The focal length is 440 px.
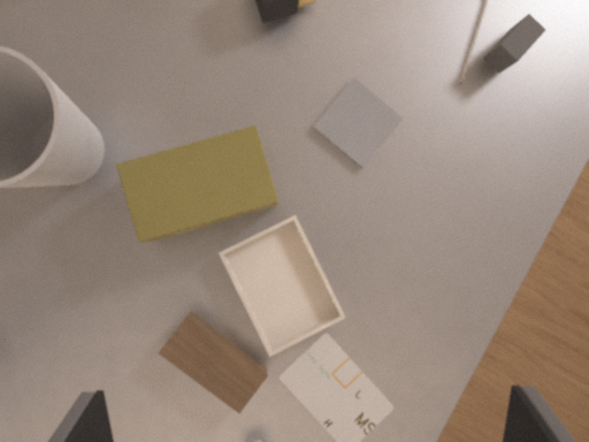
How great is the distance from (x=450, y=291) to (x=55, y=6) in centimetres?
40.0

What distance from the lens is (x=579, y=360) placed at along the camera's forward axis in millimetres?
1320

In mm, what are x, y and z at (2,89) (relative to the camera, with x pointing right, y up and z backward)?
(-193, 87, -290)

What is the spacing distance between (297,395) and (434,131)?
0.248 m

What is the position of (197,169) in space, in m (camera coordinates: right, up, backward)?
(-0.069, 0.036, -0.312)

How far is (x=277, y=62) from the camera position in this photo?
36.4 centimetres

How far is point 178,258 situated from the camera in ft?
1.168

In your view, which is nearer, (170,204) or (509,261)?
(170,204)

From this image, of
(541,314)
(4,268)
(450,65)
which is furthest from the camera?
(541,314)

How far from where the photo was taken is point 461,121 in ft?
1.228

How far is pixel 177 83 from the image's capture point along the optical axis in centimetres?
35.9

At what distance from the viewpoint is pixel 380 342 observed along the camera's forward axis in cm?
36.6

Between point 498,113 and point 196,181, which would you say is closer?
point 196,181

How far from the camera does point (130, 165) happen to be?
30.9 centimetres

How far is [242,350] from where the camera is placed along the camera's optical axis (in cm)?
35.5

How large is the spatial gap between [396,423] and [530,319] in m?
1.140

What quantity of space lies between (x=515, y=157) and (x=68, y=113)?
347 mm
